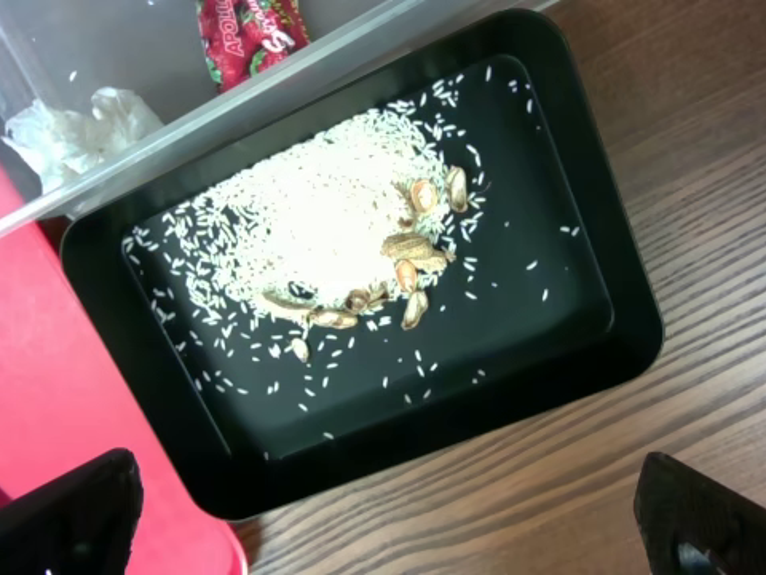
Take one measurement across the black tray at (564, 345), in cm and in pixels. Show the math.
True span ≈ 27.3 cm
Edges: (133, 390), (610, 175)
Apparent span = √((610 − 133)² + (390 − 175)²) = 523 px
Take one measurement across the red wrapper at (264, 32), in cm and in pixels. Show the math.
True span ≈ 5.1 cm
Edges: (205, 47), (302, 23)
Apparent span = √((302 − 205)² + (47 − 23)²) = 100 px
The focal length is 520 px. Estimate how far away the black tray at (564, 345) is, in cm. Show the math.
Distance = focal length × true span / apparent span = 520 × 27.3 / 523 = 27.1 cm
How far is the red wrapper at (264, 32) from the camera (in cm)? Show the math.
Distance = focal length × true span / apparent span = 520 × 5.1 / 100 = 26.5 cm
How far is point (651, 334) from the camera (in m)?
0.26
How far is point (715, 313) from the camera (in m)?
0.29
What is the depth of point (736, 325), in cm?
28.9
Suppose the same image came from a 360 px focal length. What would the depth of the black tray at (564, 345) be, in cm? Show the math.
Distance = focal length × true span / apparent span = 360 × 27.3 / 523 = 18.8 cm
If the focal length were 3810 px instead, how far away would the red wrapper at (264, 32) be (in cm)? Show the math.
Distance = focal length × true span / apparent span = 3810 × 5.1 / 100 = 194.3 cm
